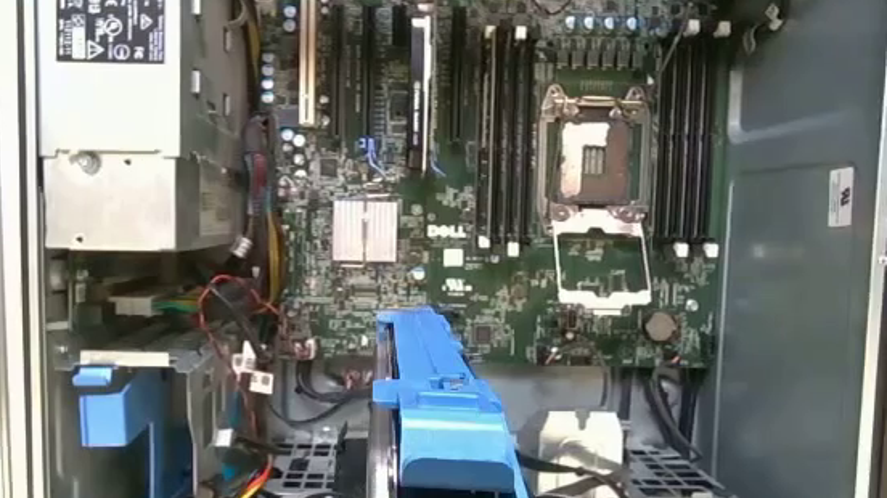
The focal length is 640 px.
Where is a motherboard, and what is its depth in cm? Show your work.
Position in the image: (498, 150)
Endpoints: (278, 128), (721, 146)
Apparent size = sqrt((721 - 278)^2 + (146 - 128)^2) = 443 px
Physical size: about 30.8 cm
Depth = focal length * physical size / apparent size = 640 * 30.8 / 443 = 44.5 cm
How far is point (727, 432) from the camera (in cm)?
43.7
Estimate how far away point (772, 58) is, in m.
0.40
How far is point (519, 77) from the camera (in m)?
0.43
